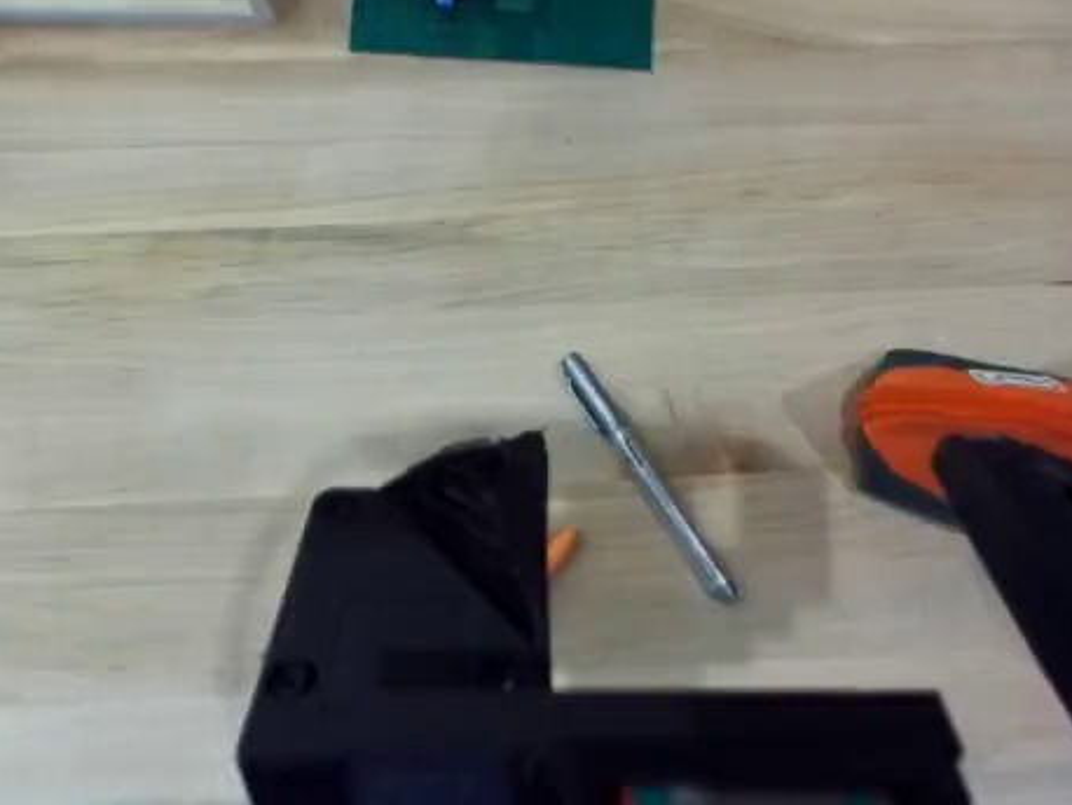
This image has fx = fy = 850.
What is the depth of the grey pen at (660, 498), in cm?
41.2
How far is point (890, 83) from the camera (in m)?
0.46
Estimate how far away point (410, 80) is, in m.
0.45
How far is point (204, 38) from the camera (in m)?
0.45
